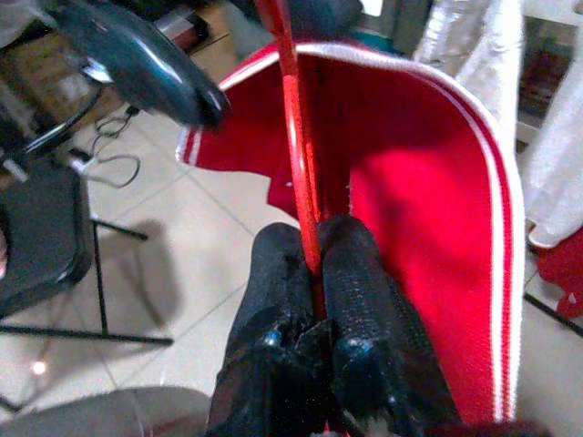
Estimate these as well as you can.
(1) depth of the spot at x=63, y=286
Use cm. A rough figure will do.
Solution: 75 cm
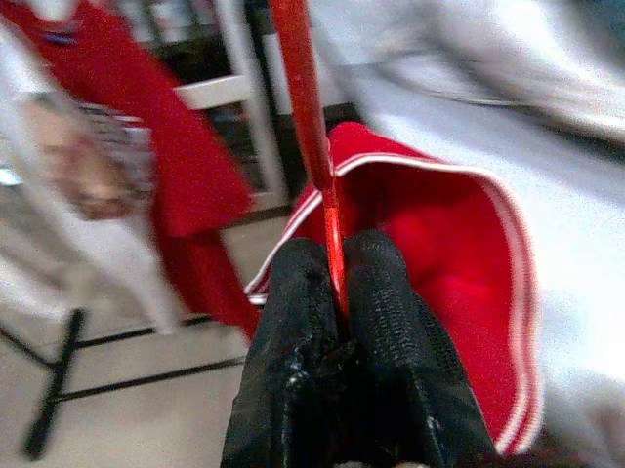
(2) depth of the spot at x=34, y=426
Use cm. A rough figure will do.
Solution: 91 cm
